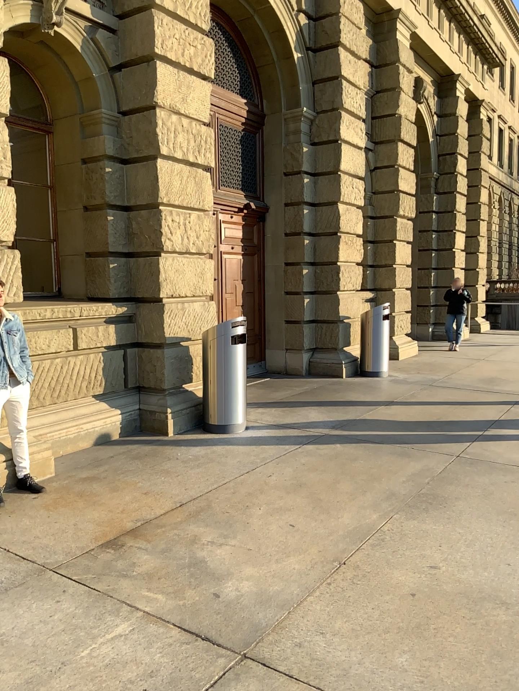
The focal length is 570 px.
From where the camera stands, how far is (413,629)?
2760mm

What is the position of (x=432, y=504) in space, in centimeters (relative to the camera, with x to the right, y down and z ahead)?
(125, 120, 412)

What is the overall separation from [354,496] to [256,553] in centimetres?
112

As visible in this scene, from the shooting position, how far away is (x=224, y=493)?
4477 mm

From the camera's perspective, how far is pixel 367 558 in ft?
11.2

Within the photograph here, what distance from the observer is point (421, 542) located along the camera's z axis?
3586 mm

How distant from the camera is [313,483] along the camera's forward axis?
463 centimetres

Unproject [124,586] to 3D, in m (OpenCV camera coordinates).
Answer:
(-0.73, 1.35, 3.13)

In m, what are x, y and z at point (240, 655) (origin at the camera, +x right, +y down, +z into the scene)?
(-0.08, 1.42, 2.56)

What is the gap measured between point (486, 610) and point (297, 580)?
3.22 ft

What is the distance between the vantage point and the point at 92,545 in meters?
3.59

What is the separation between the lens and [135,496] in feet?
14.6

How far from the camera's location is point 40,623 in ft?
9.23

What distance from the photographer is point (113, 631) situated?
8.96 ft

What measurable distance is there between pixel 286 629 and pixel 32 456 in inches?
114
